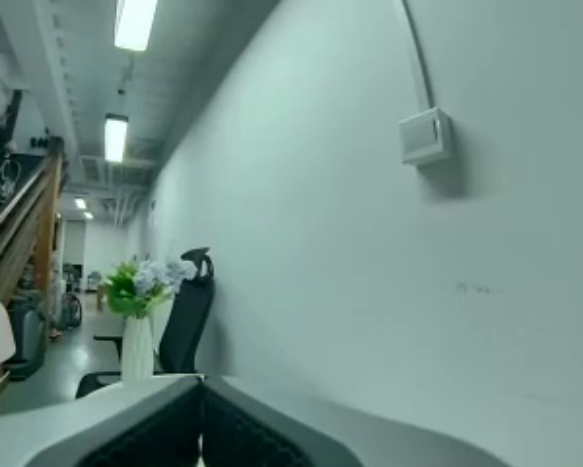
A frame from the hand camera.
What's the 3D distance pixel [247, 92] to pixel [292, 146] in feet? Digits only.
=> 1.8
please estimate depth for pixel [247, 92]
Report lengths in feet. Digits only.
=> 4.3
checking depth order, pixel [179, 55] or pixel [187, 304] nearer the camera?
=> pixel [187, 304]
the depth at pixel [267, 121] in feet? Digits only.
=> 3.7
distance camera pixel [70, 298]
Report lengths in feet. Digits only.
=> 9.7
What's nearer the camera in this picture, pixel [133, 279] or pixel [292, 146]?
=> pixel [133, 279]
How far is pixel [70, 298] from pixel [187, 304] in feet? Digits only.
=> 9.2
